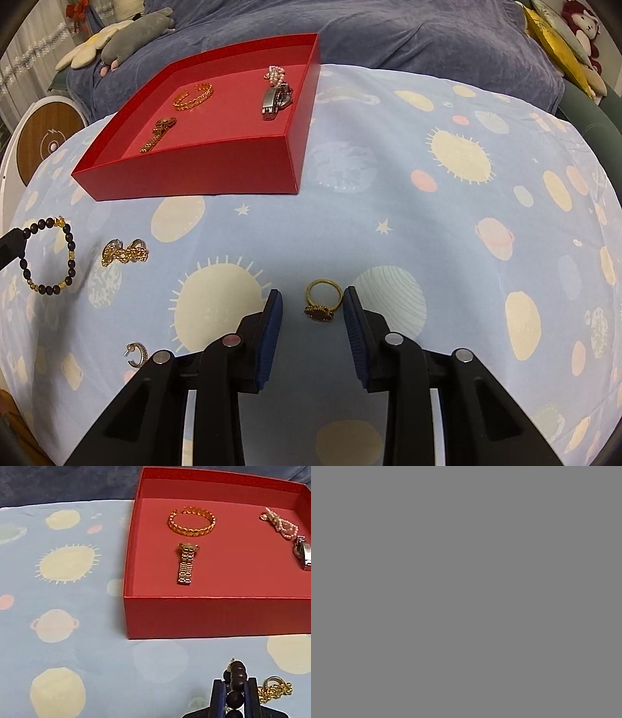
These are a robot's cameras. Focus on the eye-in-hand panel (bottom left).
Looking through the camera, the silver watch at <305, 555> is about 0.298m away.
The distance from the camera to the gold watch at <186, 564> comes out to 0.293m.
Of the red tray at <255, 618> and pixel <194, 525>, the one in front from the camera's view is the red tray at <255, 618>.
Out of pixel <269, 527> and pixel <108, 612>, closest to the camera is pixel <108, 612>.
